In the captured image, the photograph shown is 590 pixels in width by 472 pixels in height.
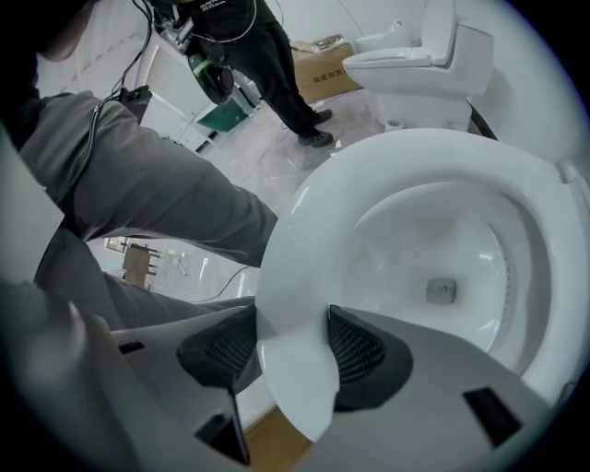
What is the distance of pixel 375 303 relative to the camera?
10.6 centimetres

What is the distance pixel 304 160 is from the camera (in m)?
0.860

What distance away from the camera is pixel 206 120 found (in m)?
1.656

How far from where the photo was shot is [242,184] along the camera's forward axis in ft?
3.677

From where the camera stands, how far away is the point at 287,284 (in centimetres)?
8.8

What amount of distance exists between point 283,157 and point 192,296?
135.6 cm

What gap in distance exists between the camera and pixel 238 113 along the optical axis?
71.36 inches

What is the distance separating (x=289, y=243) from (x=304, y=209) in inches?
1.01

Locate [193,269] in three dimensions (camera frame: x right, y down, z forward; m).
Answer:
(-0.897, 0.272, 1.066)

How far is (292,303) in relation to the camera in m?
0.087

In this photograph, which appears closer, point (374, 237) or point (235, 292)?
point (374, 237)

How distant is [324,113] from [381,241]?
4.195ft

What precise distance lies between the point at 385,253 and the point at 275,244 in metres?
0.092

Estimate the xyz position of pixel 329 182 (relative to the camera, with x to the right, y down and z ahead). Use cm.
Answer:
(2.5, -4.1, 9.5)

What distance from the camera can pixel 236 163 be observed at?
52.77 inches

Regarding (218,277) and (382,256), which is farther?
(218,277)

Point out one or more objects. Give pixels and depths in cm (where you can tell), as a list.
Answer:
- toilet seat [313, 221]: 9.4 cm
- bowl [433, 248]

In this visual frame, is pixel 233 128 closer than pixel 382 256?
No
